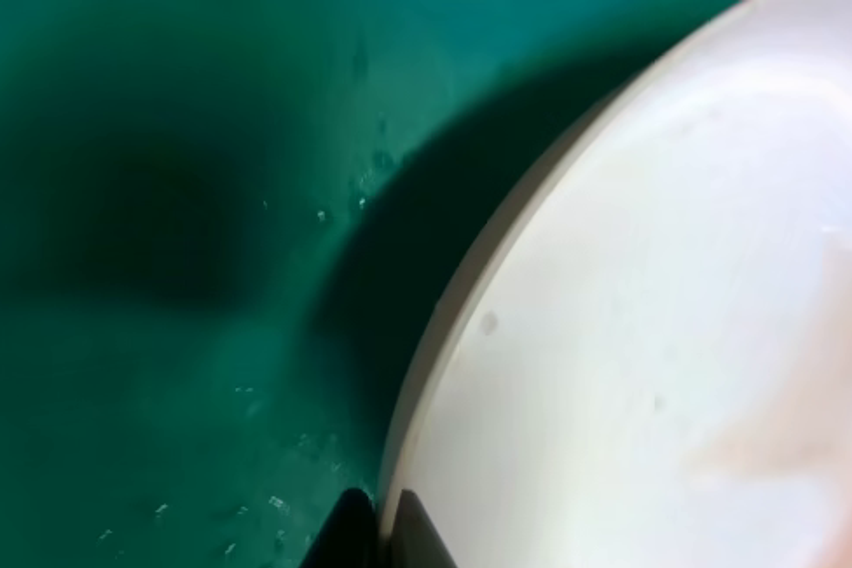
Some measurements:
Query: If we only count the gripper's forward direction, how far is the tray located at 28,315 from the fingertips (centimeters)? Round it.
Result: 3 cm
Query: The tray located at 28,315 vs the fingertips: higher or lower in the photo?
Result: higher
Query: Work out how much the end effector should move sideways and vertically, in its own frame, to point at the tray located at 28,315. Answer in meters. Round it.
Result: 0.07 m to the left / 0.02 m up
